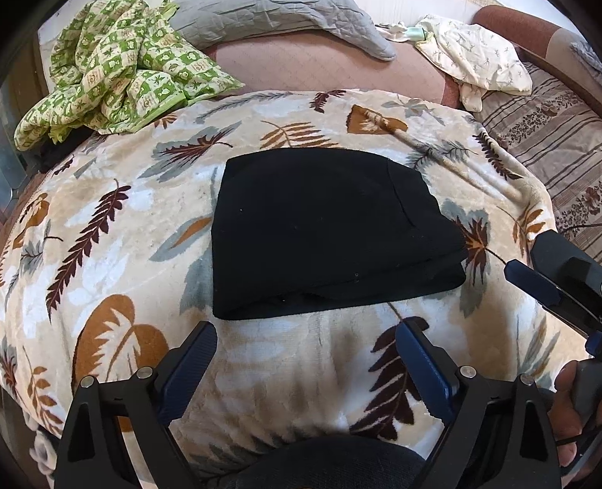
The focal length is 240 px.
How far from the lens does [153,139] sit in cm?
33.1

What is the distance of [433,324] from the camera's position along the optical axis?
0.548 ft

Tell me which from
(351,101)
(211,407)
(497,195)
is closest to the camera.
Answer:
(211,407)

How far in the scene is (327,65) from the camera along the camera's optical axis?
0.47 meters

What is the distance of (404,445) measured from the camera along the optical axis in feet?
0.39

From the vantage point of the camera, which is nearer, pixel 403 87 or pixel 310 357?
pixel 310 357

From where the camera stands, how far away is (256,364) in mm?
149

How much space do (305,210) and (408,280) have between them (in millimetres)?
90

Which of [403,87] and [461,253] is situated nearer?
[461,253]

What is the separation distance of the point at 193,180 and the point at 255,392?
9.30 inches

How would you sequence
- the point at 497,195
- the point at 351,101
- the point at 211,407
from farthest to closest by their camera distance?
the point at 351,101
the point at 497,195
the point at 211,407

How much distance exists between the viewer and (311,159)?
0.20m

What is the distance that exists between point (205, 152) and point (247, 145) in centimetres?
6.1

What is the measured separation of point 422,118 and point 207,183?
1.442ft

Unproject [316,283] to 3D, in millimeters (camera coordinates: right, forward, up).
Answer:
(10, 144, -24)

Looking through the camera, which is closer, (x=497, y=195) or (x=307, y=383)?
(x=307, y=383)

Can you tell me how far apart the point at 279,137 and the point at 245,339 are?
282 millimetres

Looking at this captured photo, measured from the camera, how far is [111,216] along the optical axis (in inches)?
9.02

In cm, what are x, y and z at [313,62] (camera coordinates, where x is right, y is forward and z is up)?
(2.6, 46.4, 45.5)

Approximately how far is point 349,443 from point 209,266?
17.5 centimetres

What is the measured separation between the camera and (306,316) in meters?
0.17

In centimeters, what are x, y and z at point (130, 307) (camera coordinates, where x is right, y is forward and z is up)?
(-15.1, 16.5, -5.3)

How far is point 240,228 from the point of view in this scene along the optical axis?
0.17 metres
